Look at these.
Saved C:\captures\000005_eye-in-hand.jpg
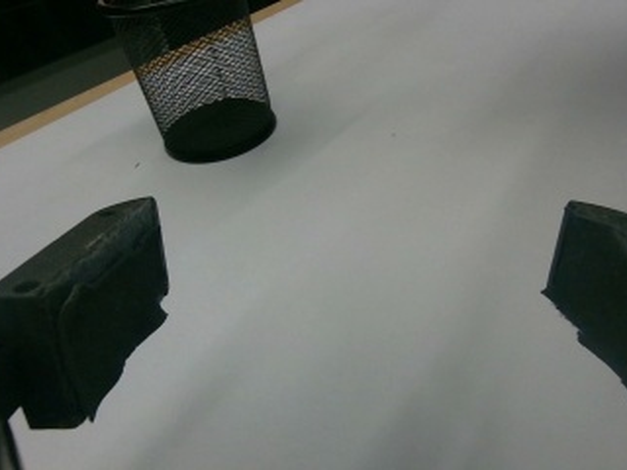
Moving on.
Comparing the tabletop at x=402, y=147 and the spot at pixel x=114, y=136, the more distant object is the spot at pixel x=114, y=136.
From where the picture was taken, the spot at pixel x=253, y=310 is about 189 mm away.
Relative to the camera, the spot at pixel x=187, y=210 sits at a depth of 252 mm.
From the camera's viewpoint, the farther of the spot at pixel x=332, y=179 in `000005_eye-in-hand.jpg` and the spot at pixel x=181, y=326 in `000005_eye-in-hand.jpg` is the spot at pixel x=332, y=179 in `000005_eye-in-hand.jpg`.
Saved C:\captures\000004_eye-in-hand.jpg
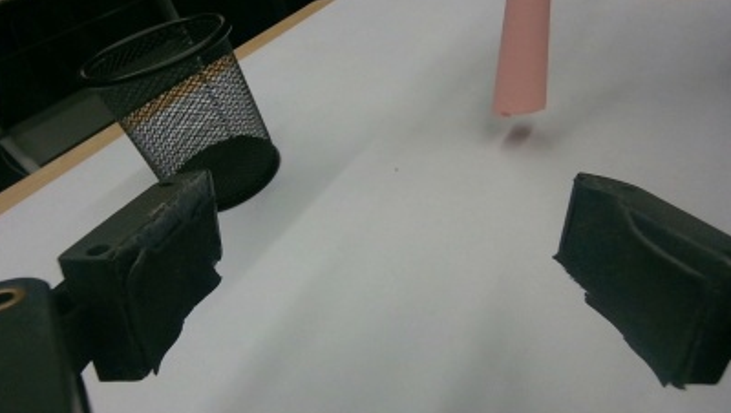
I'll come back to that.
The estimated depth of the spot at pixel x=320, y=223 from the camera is 233 mm.
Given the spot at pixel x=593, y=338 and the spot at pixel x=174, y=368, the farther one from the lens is the spot at pixel x=174, y=368.
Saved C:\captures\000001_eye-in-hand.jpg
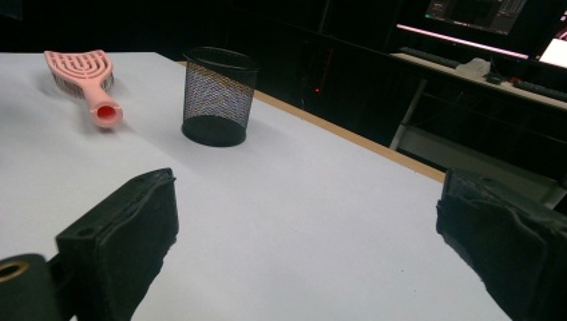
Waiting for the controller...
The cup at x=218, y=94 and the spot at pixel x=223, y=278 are 200 mm apart.
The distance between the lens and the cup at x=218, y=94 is 322 mm.
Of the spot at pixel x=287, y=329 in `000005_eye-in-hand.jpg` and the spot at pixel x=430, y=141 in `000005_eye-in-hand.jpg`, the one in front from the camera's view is the spot at pixel x=287, y=329 in `000005_eye-in-hand.jpg`.
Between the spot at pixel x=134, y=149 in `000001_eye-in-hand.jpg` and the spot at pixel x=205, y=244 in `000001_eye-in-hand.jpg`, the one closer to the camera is the spot at pixel x=205, y=244 in `000001_eye-in-hand.jpg`.
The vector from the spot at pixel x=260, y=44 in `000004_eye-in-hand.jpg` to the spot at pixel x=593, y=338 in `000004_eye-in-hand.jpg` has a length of 540 mm.
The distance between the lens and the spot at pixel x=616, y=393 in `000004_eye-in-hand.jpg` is 139 mm.
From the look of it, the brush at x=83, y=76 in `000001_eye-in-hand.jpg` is 364 mm from the camera.
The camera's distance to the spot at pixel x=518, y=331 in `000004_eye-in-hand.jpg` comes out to 162 mm.
